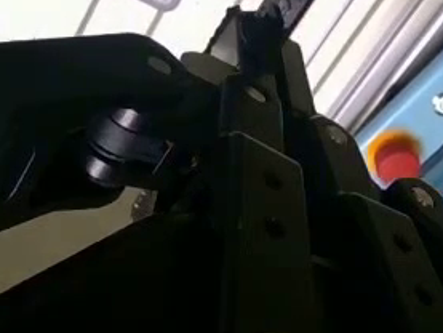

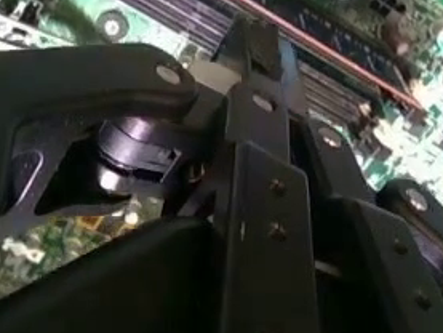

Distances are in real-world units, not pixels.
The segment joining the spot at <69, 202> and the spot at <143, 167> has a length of 1.4 cm.
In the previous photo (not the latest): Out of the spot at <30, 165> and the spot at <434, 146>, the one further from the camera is the spot at <434, 146>.
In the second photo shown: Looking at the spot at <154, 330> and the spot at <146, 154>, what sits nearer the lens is the spot at <154, 330>.
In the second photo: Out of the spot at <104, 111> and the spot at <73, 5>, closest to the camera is the spot at <104, 111>.
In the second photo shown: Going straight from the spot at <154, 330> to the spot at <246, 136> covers 4.5 cm.
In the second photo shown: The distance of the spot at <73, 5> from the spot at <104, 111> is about 14.4 cm.
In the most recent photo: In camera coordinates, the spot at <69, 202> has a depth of 10.4 cm.
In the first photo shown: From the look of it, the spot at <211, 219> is 8.9 cm from the camera.
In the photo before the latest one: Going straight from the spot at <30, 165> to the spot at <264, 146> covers 3.5 cm.
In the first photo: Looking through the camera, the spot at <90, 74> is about 9.8 cm away.
